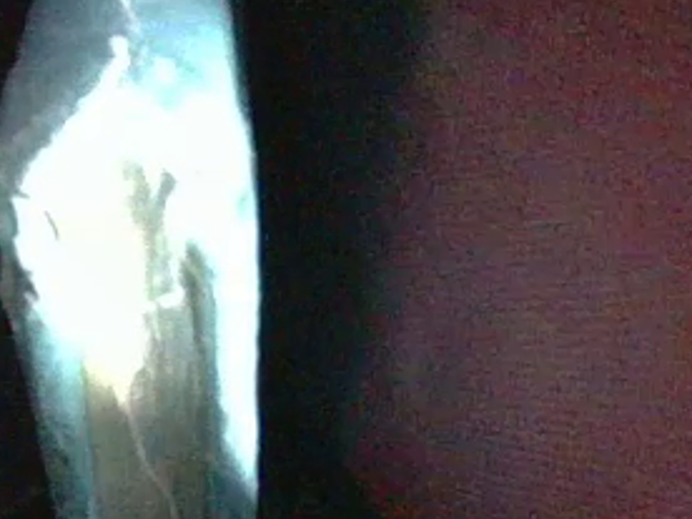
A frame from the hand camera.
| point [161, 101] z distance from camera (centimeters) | 7.1 |
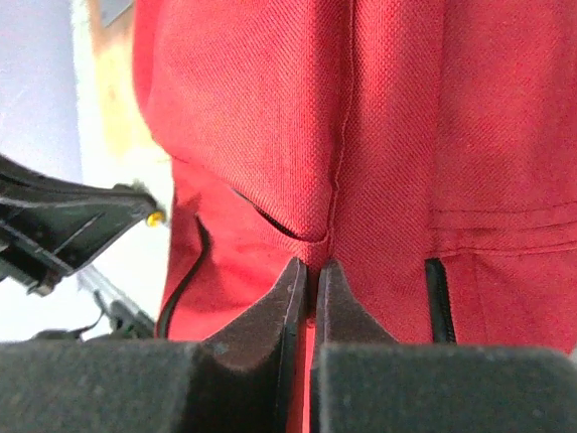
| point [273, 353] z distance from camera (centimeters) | 7.0 |
